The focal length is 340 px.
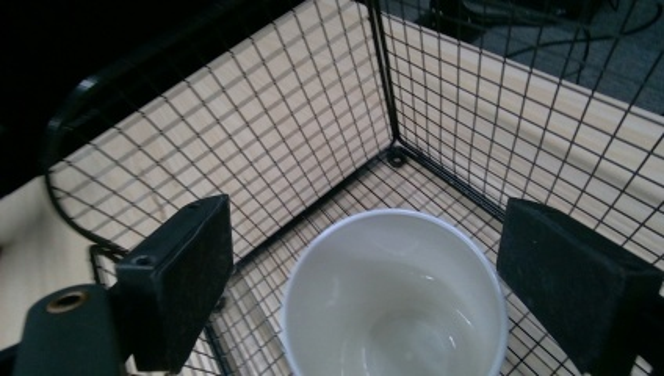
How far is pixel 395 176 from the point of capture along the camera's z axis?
27.3cm

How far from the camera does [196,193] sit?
326 millimetres

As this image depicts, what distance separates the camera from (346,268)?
0.146 meters

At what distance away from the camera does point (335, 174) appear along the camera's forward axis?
11.49 inches

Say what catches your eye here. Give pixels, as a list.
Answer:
- empty cup [392, 298]

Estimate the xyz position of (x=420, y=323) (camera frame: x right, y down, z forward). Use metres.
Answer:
(0.050, 0.076, 0.190)

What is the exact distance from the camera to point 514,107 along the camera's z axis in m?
0.280

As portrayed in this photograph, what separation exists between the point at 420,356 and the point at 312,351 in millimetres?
89

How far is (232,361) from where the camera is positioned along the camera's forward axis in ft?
0.730

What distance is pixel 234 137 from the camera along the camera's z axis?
35.7 cm

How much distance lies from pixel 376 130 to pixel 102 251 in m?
0.222

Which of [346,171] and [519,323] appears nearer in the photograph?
[519,323]

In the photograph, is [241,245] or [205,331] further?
[241,245]

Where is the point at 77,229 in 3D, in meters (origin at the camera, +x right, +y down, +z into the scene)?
(-0.128, 0.021, 0.170)

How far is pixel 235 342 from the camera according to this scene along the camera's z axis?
22.9 cm

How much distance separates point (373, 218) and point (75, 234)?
0.343 m

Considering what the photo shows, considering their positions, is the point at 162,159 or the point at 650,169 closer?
the point at 650,169

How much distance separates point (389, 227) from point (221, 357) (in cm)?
16.1
